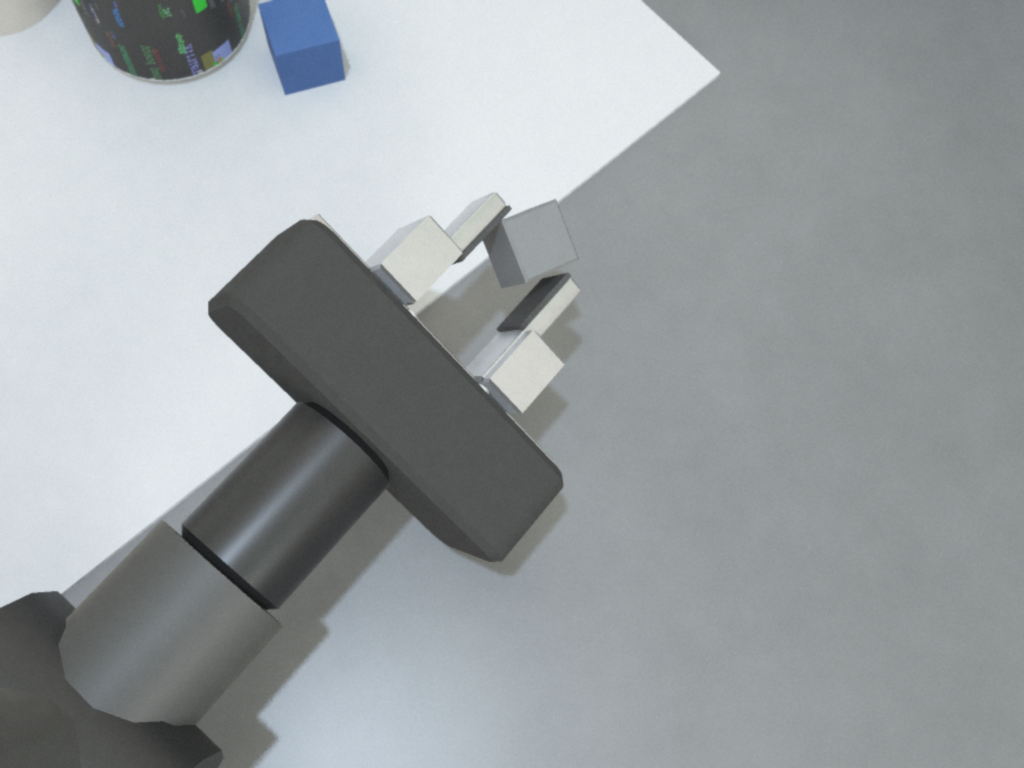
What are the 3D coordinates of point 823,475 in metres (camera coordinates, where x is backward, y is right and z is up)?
(-0.431, 0.130, -0.038)

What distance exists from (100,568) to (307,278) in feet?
0.559

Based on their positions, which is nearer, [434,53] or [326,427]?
[326,427]

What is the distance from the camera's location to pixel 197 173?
17.95 inches

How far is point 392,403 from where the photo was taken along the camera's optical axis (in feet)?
1.041

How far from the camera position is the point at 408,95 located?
477mm

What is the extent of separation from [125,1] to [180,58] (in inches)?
1.60

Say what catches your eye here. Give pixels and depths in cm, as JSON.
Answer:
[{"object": "cube", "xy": [530, 245], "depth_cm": 35.5}]

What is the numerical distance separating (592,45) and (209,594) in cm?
32.2

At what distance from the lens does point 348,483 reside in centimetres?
32.0

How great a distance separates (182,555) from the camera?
300 millimetres

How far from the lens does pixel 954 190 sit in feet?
1.582

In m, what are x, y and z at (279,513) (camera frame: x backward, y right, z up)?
(-0.311, -0.070, -0.039)

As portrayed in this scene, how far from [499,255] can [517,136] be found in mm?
128

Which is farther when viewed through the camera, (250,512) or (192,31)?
(192,31)

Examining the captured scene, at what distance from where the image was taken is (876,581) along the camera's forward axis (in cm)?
41.8

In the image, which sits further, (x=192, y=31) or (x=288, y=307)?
(x=192, y=31)

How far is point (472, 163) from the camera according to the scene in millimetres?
467
